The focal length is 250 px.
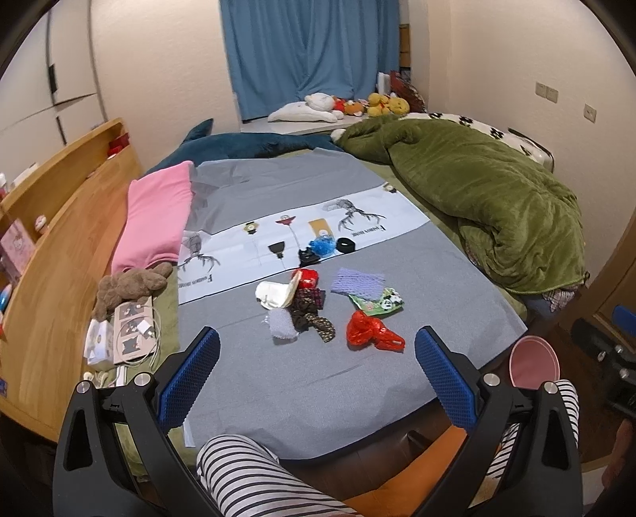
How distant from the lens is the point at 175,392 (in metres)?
0.072

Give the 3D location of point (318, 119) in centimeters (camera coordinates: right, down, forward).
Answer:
(0.1, -95.9, 148.3)

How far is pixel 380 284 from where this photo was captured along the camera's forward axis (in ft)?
2.128

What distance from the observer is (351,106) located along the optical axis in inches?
61.78

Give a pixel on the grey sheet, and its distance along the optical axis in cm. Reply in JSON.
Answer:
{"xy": [278, 390], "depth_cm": 47.3}

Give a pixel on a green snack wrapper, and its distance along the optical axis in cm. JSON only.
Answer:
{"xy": [377, 304], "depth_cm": 61.4}

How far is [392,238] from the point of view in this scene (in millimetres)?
798

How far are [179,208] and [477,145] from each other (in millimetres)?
1259

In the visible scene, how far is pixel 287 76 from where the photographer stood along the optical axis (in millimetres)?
1654

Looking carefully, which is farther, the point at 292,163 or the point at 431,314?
the point at 292,163

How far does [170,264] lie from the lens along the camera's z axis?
750 millimetres

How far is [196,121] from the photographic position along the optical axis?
113.3 centimetres

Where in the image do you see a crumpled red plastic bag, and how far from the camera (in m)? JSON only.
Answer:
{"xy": [371, 331], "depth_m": 0.515}

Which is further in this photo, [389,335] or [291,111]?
[291,111]

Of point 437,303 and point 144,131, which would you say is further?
point 144,131

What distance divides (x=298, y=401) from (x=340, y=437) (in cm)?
12.0

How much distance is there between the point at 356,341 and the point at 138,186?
47.81 inches

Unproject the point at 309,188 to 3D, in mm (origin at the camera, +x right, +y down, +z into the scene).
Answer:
(-44, -314, 1062)

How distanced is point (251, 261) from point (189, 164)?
69.8 cm

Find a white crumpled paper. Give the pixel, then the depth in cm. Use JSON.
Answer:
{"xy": [272, 294], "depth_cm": 63.6}

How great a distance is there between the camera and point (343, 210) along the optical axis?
92.4 centimetres
